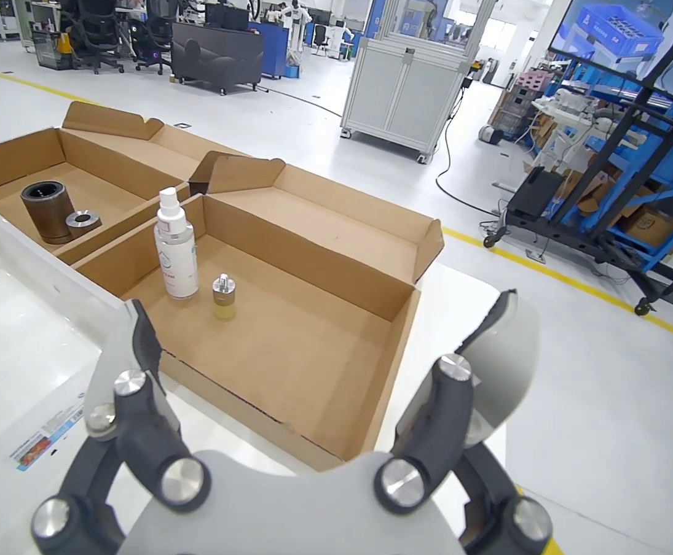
Tell me the distance from the camera to the point at 158,190.
Answer:
0.44 m or so.
Checking: how far is the point at 294,80 from my camera right now?
Answer:
Around 3.97 m.
Check which of the point at 331,154 and the point at 476,113 is farther from the camera.
Answer:
The farther one is the point at 476,113.
How far is the point at 447,92 from me, looking through this camera?
Answer:
I'd say 2.21 m.
